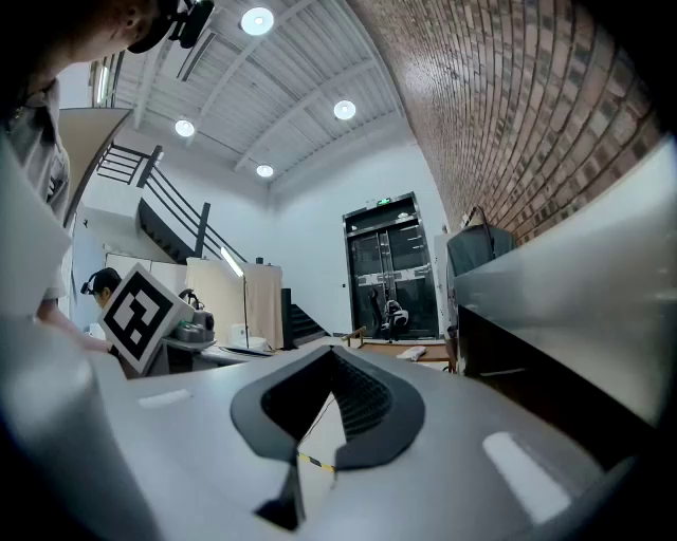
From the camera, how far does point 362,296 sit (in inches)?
154.29

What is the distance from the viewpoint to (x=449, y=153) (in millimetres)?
1431

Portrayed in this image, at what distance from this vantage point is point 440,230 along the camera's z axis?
9.864 ft

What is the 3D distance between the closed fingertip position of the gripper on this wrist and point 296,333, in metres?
3.89

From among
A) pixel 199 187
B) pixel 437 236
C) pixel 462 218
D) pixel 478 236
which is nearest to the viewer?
pixel 478 236

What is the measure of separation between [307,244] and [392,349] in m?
4.14

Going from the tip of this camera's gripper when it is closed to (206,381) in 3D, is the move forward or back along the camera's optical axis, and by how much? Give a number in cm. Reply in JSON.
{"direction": "back", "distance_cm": 5.9}

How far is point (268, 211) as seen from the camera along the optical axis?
215.45 inches

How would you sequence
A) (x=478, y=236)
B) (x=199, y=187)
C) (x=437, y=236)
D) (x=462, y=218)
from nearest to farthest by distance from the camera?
(x=478, y=236) < (x=462, y=218) < (x=437, y=236) < (x=199, y=187)

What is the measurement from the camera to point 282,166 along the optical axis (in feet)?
16.76

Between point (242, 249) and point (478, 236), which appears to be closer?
point (478, 236)

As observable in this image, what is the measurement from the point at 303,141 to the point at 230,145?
93.19 inches

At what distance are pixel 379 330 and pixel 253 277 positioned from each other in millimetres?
2532

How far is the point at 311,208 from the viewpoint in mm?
4807

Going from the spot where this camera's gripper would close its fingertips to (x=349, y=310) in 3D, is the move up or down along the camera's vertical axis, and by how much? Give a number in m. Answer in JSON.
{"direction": "down", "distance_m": 1.001}

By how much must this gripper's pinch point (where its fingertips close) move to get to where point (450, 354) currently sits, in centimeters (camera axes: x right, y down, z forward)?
(42.7, 26.5, 36.8)

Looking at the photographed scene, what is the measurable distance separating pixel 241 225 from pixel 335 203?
2993mm

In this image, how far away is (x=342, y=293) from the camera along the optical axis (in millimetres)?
4096

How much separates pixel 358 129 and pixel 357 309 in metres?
5.46

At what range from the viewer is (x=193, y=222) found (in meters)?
2.87

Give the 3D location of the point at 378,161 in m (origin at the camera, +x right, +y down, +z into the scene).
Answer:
(1.150, -2.922, 3.803)

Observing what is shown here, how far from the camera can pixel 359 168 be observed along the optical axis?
160.55 inches

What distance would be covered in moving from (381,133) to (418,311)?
16.212ft

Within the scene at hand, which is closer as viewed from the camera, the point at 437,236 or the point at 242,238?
the point at 437,236

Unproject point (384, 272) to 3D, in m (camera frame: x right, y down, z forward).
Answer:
(1.159, 0.088, 3.714)

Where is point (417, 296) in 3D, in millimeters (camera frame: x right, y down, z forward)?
(1781, 614, 3252)

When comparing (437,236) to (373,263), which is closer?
(437,236)
